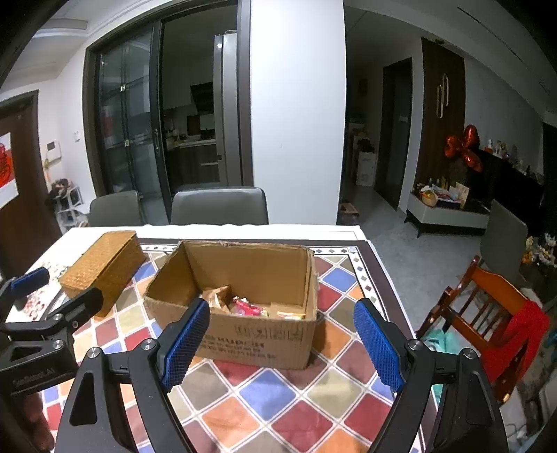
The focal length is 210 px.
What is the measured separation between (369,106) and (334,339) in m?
3.87

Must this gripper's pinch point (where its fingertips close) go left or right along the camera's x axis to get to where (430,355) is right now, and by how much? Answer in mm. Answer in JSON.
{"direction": "right", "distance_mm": 57}

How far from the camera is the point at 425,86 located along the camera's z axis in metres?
1.45

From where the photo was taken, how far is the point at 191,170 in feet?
10.85

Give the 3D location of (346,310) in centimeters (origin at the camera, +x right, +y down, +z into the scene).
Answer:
(13.5, 14.6, 41.5)

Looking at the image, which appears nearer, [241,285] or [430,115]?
[241,285]

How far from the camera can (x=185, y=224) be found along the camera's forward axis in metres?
0.76

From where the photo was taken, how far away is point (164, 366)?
6.1cm

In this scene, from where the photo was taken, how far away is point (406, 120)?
2.09 metres

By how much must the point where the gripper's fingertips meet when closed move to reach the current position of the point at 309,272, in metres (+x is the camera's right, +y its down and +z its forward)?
(0.043, 0.015, 0.205)

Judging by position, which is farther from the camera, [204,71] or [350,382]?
[204,71]

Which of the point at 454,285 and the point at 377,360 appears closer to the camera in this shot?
the point at 377,360

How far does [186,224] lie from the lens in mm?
755

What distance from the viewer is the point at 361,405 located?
0.797ft

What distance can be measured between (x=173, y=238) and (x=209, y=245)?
382mm

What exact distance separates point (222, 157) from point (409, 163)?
83.15 inches

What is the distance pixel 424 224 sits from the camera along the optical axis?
2020mm

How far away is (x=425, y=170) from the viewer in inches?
77.24

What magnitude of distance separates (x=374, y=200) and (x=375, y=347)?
10.360 ft

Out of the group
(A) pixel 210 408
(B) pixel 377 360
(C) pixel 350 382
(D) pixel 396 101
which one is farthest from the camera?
(D) pixel 396 101

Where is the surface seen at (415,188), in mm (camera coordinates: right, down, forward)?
(1521, -581, 2047)

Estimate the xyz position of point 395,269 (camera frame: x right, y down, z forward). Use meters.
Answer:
(0.954, 0.246, 1.618)

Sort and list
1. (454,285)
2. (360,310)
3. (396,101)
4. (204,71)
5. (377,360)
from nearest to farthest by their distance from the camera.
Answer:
1. (377,360)
2. (360,310)
3. (454,285)
4. (396,101)
5. (204,71)

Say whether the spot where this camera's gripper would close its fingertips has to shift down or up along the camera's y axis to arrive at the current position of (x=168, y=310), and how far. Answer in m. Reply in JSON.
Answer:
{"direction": "down", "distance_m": 0.057}

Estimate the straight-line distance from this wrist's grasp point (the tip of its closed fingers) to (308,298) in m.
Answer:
0.23

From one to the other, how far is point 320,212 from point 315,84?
0.89m

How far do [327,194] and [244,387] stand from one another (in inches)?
53.26
